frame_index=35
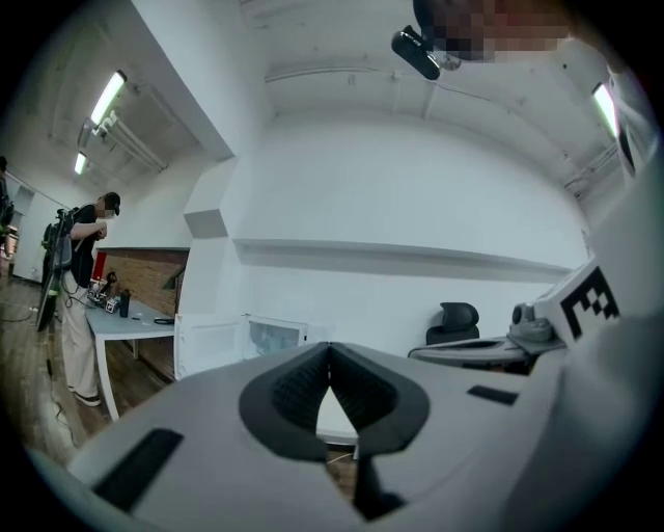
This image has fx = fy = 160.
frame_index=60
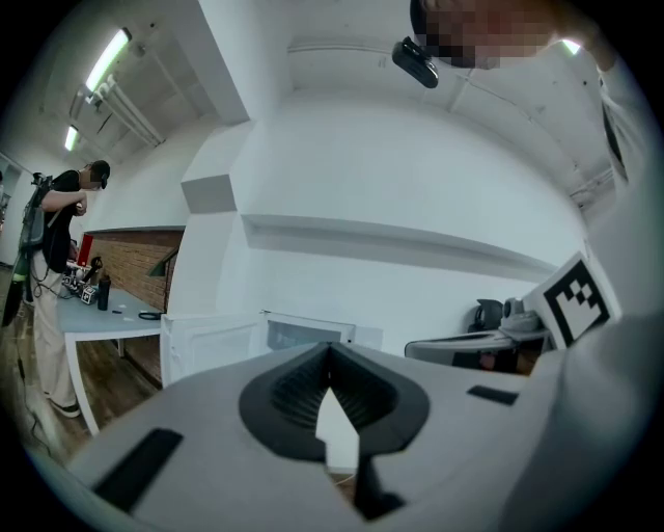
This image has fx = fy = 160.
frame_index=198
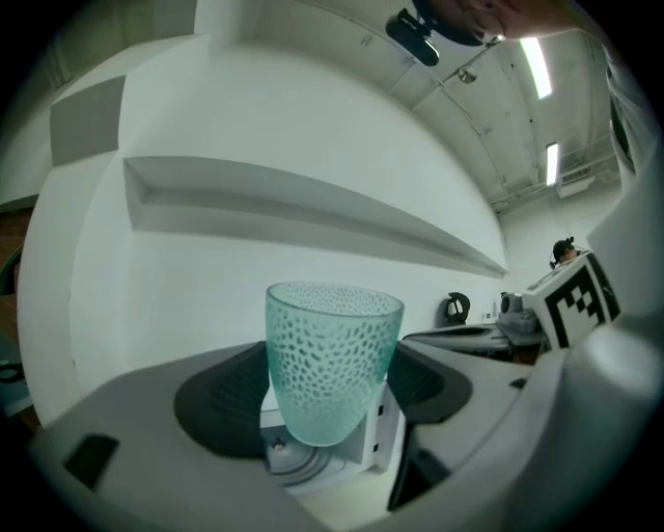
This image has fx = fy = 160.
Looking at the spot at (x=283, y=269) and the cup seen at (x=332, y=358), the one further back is the spot at (x=283, y=269).
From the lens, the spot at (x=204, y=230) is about 39.0cm away.
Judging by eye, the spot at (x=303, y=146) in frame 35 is 115.2cm from the camera.
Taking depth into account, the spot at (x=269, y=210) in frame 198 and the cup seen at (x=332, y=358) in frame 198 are 53.4cm apart.
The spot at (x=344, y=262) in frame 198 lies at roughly 59.0cm from the camera.
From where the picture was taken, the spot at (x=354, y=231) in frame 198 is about 64.0cm away.
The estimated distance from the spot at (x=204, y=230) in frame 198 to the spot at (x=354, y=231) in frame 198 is 53.9cm.
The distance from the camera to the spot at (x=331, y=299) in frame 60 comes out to 84.1cm.
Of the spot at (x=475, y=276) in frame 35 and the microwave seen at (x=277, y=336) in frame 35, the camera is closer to the microwave seen at (x=277, y=336) in frame 35.
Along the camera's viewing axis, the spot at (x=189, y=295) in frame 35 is 90.5cm out.
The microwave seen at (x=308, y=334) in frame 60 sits 58.3cm from the camera.
